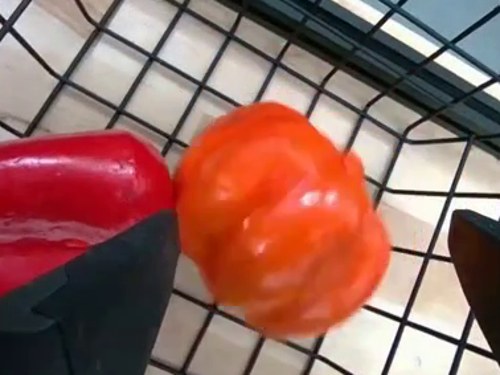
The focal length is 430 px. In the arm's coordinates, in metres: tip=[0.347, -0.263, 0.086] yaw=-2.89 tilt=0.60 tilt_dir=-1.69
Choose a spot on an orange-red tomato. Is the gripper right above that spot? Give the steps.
Orange-red tomato: pixel (285, 243)
Spot straight below the gripper: (304, 236)
Offset right in the picture ≈ -0.006 m
Offset up in the picture ≈ -0.002 m
Picture right, in the arm's axes = (cos(yaw), sin(yaw)) = (cos(-2.89), sin(-2.89)) = (-0.969, -0.249)
Picture up, in the arm's axes = (-sin(yaw), cos(yaw)) = (0.249, -0.969)
Move = offset right × picture right + offset up × picture up = -0.006 × (-0.969, -0.249) + (-0.002) × (0.249, -0.969) = (0.005, 0.003) m
Goal = tip + move = (0.347, -0.263) + (0.005, 0.003) = (0.352, -0.260) m
Length of the move = √(0.005² + 0.003²) = 0.006 m
Lined up (within 0.02 m)? 0.006 < 0.02, so yes
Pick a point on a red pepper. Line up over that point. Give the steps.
Red pepper: pixel (41, 195)
Spot straight below the gripper: (304, 236)
Offset right in the picture ≈ -0.073 m
Offset up in the picture ≈ 0.009 m
Picture right, in the arm's axes = (cos(yaw), sin(yaw)) = (cos(-2.89), sin(-2.89)) = (-0.969, -0.249)
Picture up, in the arm's axes = (-sin(yaw), cos(yaw)) = (0.249, -0.969)
Move = offset right × picture right + offset up × picture up = -0.073 × (-0.969, -0.249) + 0.009 × (0.249, -0.969) = (0.073, 0.009) m
Goal = tip + move = (0.347, -0.263) + (0.073, 0.009) = (0.420, -0.254) m
Length of the move = √(0.073² + 0.009²) = 0.074 m
Lined up before moving (within 0.02 m)? 0.074 ≥ 0.02, so no
